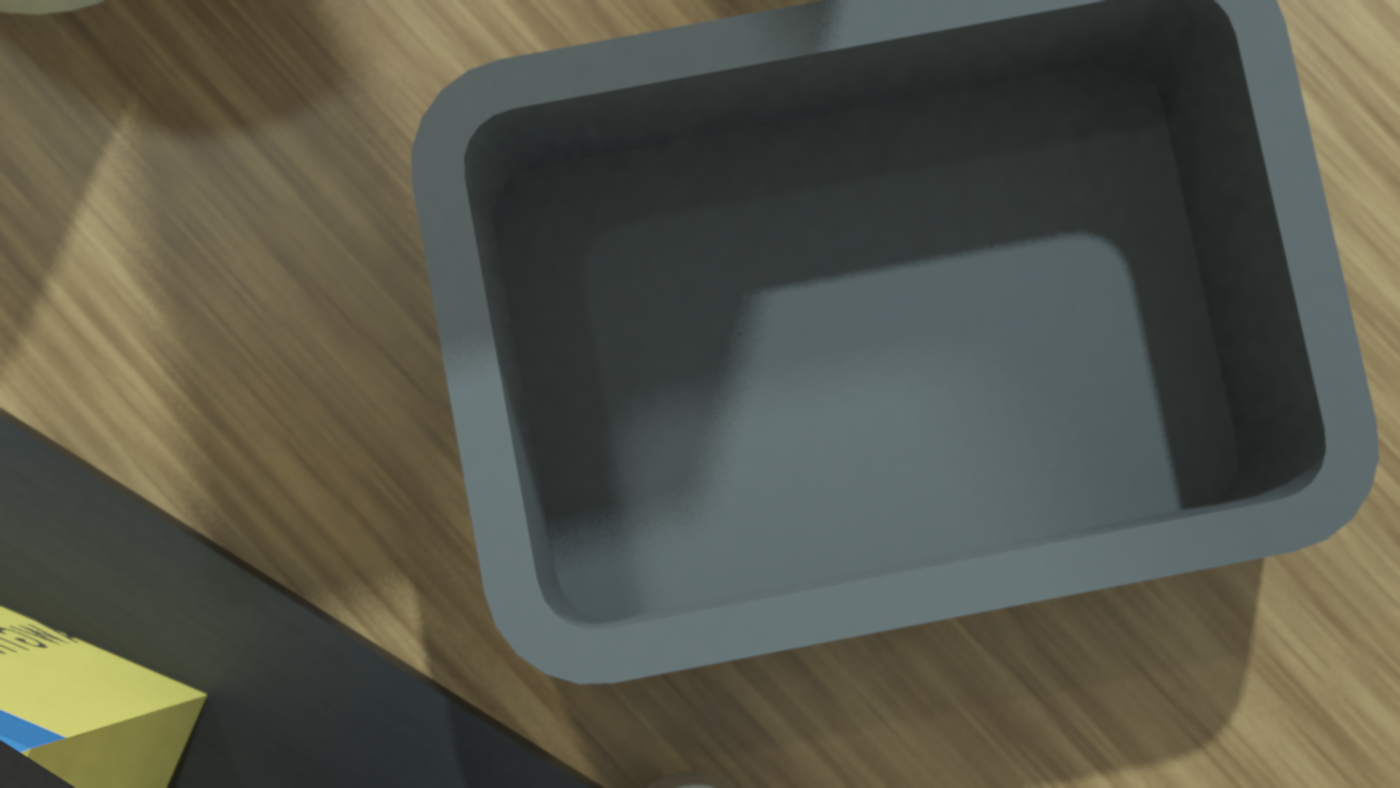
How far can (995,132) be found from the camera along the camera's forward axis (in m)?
0.26

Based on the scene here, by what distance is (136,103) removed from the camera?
262 mm

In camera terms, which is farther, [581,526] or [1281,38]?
[581,526]

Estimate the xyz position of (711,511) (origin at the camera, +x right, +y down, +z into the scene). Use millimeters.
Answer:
(2, 18, 254)

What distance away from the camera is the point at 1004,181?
259 mm

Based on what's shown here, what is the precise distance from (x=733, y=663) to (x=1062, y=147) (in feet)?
0.31

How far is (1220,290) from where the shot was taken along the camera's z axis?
0.823 feet

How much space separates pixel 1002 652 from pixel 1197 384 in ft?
0.17

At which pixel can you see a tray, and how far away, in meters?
(883,319), 0.257 meters

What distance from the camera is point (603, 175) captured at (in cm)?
25.9

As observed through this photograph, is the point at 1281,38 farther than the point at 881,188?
No

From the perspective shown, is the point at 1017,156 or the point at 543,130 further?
the point at 1017,156

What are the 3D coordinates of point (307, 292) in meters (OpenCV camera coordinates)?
(-0.061, -0.016, 0.260)

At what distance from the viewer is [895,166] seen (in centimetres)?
25.9

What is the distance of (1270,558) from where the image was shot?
0.26 metres

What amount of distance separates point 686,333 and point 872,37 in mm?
56

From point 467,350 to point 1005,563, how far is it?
76 mm

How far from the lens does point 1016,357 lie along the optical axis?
25.7 cm
